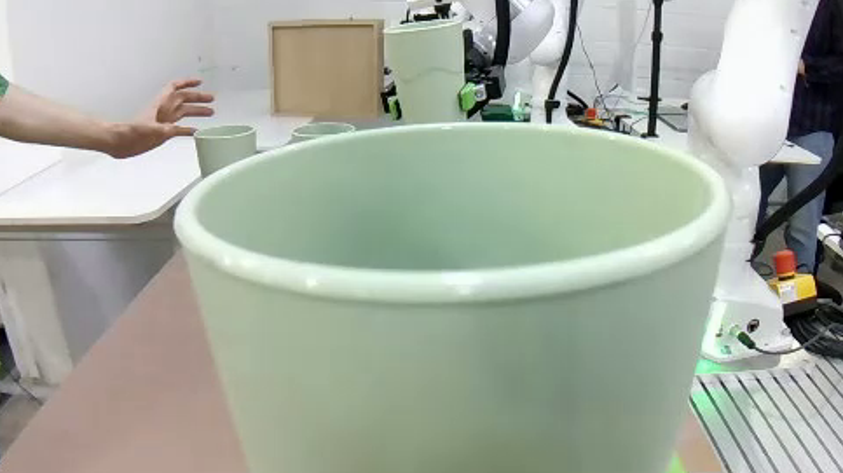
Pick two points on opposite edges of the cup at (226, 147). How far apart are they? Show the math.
True size ~ 8.0 cm
Edge pixels: (198, 153), (255, 143)
Size in the image = sqrt((255 - 198)**2 + (153 - 143)**2) = 58 px
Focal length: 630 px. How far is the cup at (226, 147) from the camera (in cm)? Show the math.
Distance = focal length * true size / size in the image = 630 * 8.0 / 58 = 86.9 cm
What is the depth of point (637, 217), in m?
0.105
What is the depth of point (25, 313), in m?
1.899
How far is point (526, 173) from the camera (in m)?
0.121
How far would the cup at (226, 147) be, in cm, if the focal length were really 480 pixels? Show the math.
Distance = focal length * true size / size in the image = 480 * 8.0 / 58 = 66.2 cm
